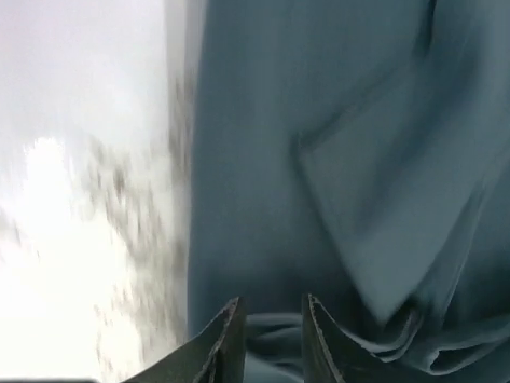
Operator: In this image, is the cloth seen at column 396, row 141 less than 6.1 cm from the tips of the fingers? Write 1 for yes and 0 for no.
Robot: 0
